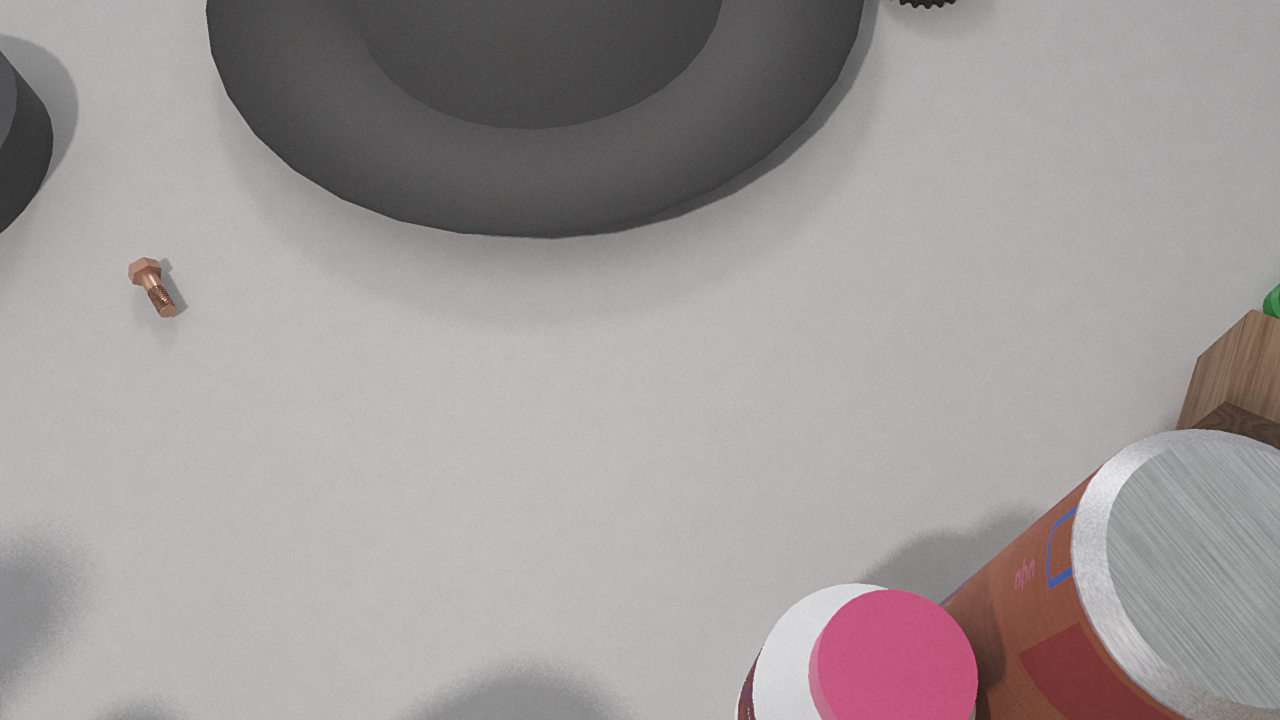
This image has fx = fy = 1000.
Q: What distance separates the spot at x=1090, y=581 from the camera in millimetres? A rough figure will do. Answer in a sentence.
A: I'd say 169 mm.
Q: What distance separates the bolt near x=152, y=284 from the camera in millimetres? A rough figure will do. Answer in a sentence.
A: I'd say 342 mm.
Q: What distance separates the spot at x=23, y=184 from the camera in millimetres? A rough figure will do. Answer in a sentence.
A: I'd say 361 mm.
